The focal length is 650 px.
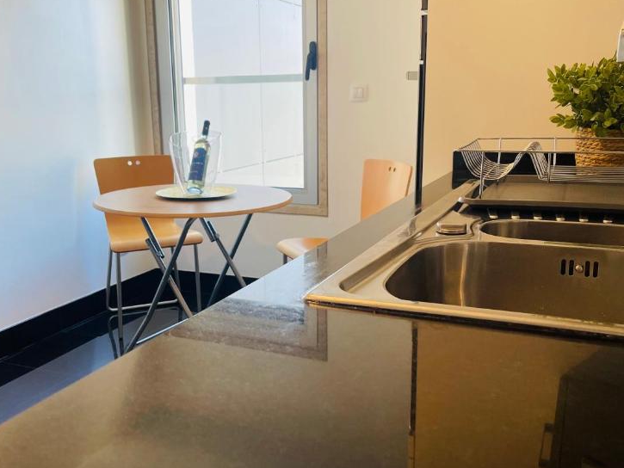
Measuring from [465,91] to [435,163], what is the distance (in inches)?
10.0

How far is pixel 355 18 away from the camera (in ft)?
11.5

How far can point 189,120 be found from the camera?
13.4 ft

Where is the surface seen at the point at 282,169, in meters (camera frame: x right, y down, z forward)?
(-0.18, -0.39, 3.96)

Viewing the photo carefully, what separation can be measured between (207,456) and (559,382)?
315mm

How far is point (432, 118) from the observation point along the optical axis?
7.31ft

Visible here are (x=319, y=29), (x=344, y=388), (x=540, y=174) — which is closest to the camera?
(x=344, y=388)

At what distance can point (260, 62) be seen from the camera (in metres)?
3.86

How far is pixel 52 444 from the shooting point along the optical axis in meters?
0.47

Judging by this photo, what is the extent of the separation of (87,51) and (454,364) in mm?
3419

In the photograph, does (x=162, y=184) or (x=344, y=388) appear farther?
(x=162, y=184)

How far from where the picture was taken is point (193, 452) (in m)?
0.46

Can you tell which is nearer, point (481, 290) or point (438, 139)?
point (481, 290)

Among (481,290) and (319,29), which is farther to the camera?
(319,29)

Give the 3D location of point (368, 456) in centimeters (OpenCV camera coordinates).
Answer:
(4, 16, 46)

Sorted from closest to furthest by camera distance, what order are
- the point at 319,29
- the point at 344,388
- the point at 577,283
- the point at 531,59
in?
the point at 344,388 → the point at 577,283 → the point at 531,59 → the point at 319,29

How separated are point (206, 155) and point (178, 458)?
8.20ft

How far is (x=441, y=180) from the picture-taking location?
2.10m

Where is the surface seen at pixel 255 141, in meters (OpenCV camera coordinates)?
(-0.35, -0.56, 3.97)

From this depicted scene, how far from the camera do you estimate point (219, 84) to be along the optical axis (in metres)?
3.97

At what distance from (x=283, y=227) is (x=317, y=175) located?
1.27 feet

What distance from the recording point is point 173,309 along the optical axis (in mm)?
3843

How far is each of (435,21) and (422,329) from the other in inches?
65.7
